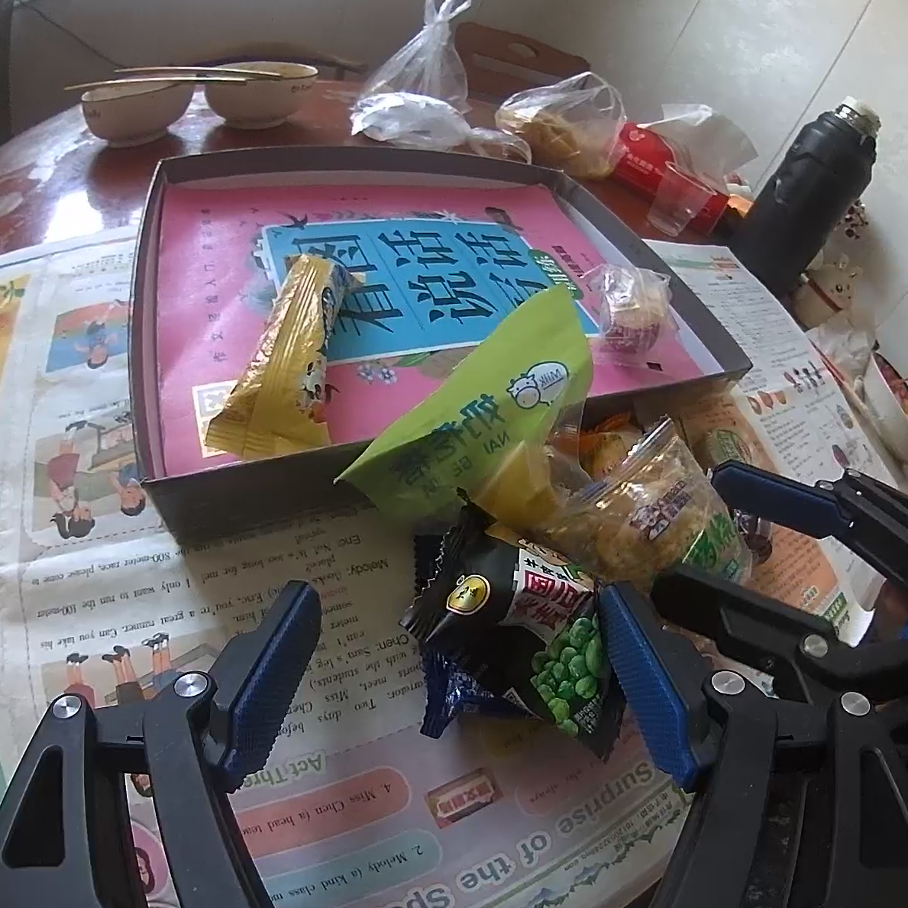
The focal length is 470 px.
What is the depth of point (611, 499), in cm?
13.4
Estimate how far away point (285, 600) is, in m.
0.102
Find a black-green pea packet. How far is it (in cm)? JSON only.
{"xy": [505, 605], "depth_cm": 10.8}
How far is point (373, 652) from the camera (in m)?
0.135
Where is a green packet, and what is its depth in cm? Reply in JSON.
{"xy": [479, 433], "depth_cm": 13.9}
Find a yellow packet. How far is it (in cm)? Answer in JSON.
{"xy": [272, 415], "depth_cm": 13.5}
